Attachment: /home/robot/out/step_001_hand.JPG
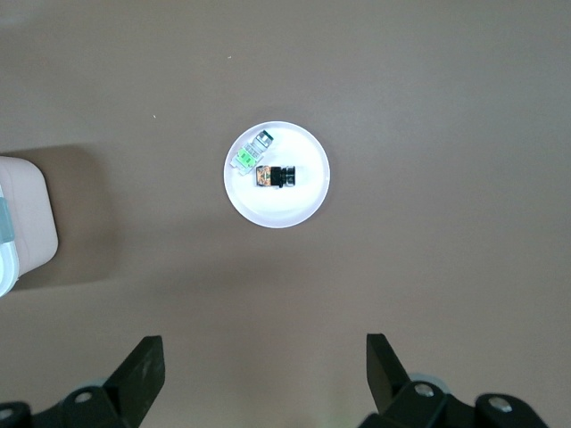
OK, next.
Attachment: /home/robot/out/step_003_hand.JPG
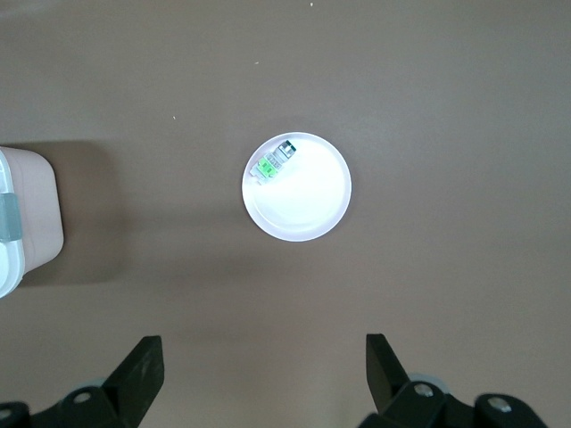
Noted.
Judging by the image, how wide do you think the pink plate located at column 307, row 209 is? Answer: That'd be about 18.6 centimetres.
